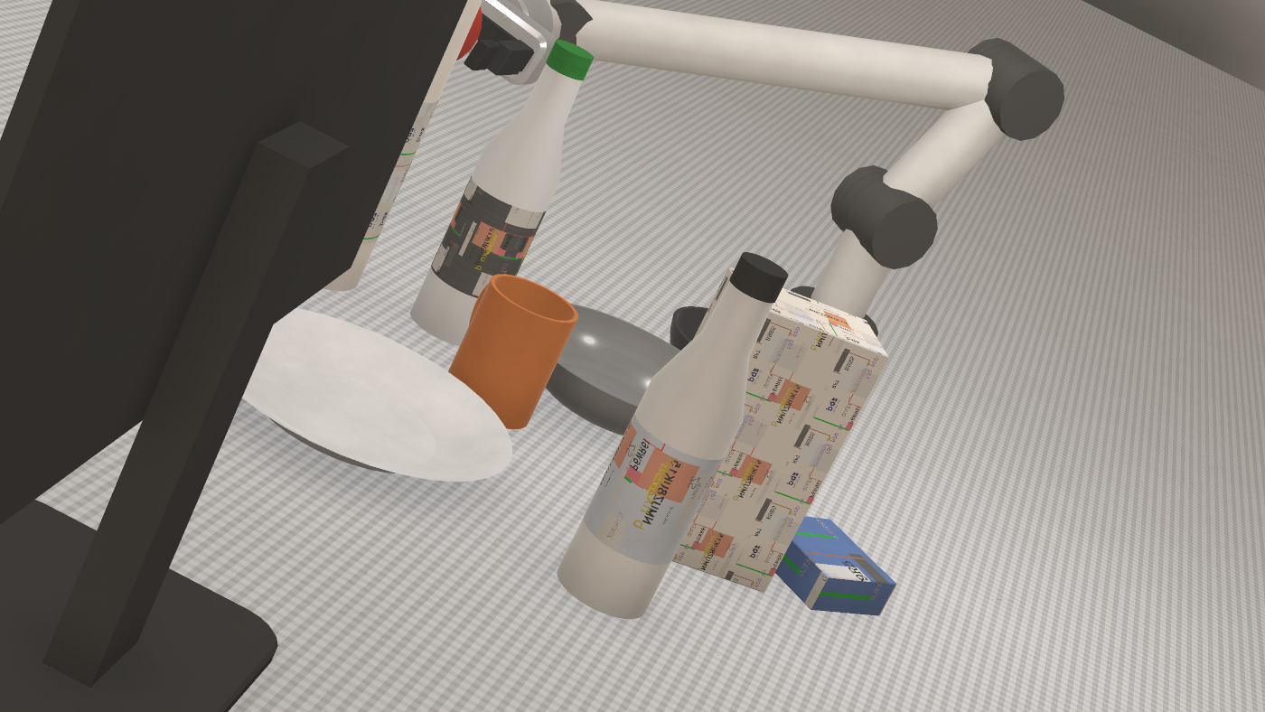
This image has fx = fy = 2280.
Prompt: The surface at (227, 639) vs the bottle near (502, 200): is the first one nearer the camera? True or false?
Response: true

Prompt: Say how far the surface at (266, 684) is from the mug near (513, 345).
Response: 0.5 m

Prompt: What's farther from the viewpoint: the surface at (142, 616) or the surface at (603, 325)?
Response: the surface at (603, 325)

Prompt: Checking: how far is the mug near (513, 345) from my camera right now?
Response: 1.5 m

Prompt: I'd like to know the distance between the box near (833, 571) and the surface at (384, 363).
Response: 0.3 m

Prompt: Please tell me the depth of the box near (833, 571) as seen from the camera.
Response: 1.5 m

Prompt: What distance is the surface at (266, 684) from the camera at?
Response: 1.1 m

